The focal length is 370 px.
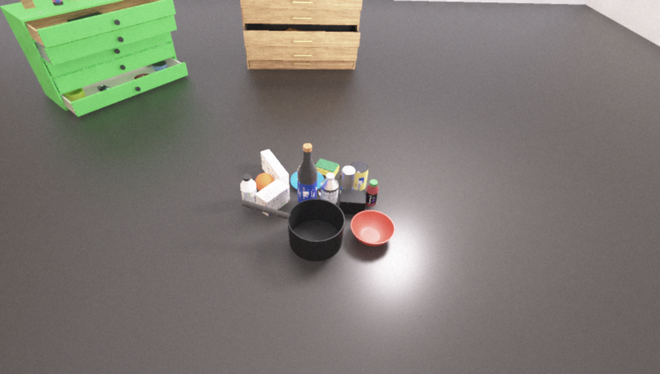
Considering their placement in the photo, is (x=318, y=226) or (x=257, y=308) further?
(x=318, y=226)

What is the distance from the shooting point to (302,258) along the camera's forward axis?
1322 mm

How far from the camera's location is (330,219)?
1.43 metres

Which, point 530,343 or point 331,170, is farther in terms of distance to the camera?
point 331,170

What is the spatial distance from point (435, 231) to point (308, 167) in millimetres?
550

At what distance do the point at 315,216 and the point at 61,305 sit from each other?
2.824 feet

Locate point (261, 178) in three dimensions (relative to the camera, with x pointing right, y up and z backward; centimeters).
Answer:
(-27.8, 3.6, -151.5)

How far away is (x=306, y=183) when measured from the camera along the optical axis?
1378mm

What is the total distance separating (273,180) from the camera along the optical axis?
153.4 centimetres

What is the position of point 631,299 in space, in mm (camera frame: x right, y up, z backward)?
(1016, -379, -1264)

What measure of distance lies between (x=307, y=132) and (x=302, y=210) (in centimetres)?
60.9

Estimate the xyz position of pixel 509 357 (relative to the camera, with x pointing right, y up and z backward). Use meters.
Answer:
(0.527, -0.499, -1.101)

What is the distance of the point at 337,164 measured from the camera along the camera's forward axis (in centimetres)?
165.4

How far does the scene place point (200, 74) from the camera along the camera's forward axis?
7.495 ft

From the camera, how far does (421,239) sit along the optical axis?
1.41 metres

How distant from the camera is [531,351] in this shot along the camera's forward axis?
3.667ft

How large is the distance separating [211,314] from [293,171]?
2.362ft

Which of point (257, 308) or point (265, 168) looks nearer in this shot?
point (257, 308)

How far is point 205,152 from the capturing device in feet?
5.69

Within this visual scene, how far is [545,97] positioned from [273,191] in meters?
1.83

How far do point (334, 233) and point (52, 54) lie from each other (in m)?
1.50
